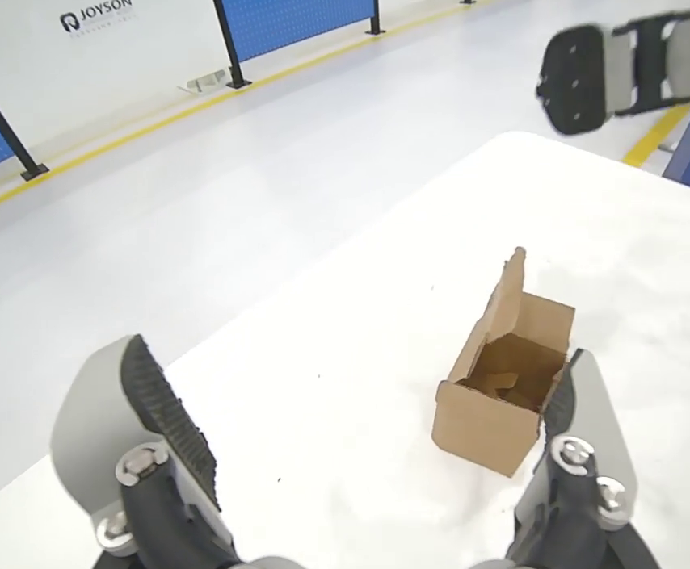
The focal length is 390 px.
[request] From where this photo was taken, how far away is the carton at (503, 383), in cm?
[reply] 33.3
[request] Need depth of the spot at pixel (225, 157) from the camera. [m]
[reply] 2.192
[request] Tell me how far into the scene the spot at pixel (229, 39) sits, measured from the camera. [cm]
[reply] 271.6
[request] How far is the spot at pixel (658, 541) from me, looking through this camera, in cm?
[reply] 24.9
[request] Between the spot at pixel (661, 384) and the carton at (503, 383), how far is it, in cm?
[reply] 17.2
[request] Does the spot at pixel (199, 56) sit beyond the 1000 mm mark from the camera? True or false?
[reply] True.
